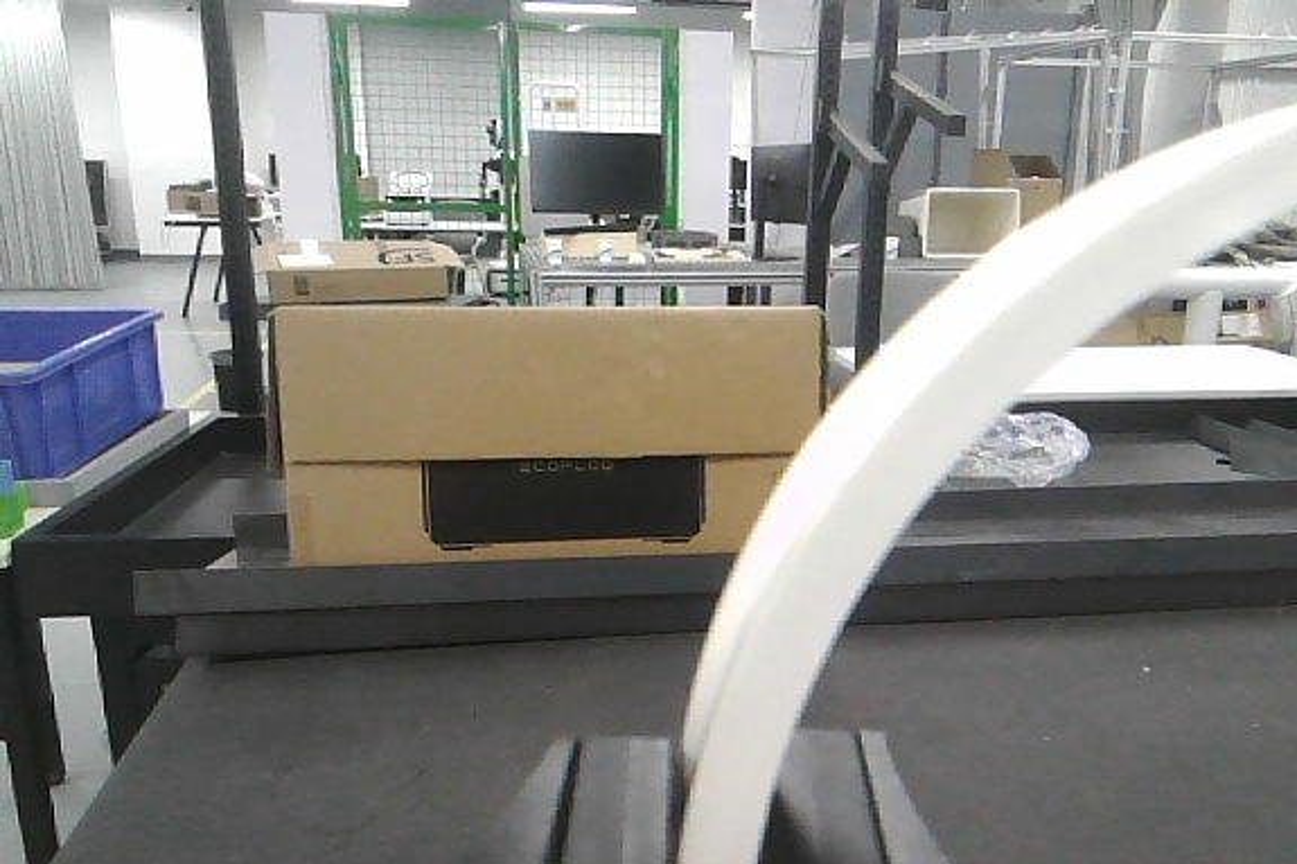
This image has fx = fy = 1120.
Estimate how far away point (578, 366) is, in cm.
93.1
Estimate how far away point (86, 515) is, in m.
1.33
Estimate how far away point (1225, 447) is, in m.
1.89
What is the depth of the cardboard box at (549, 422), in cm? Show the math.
Actual size: about 21.0 cm
Edges: (549, 307), (549, 556)
Size in the image = 556 - 307 = 249 px
Depth = focal length * actual size / size in the image = 1120 * 21.0 / 249 = 94.5 cm
